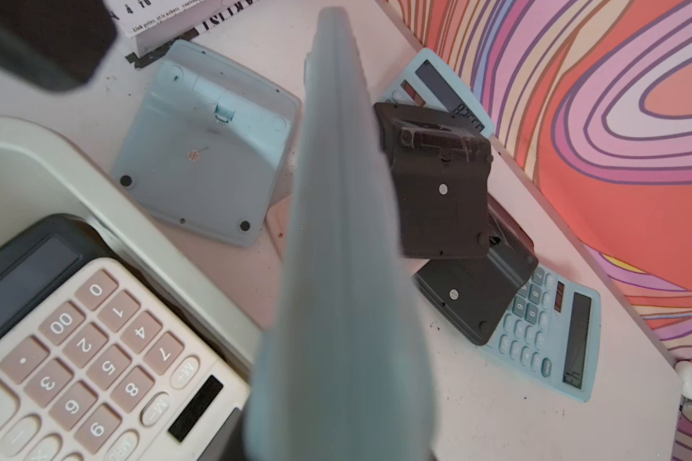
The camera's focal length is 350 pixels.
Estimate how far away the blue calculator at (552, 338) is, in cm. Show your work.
Real size ≈ 12.1 cm
Edges: (533, 378), (579, 285)
Size in the image = √((579 - 533)² + (378 - 285)²) = 104 px
Depth = focal length · real size / size in the image = 350 · 12.1 / 104 = 40.7 cm
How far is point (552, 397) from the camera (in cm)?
39.7
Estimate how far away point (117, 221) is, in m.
0.13
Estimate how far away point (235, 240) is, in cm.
28.5
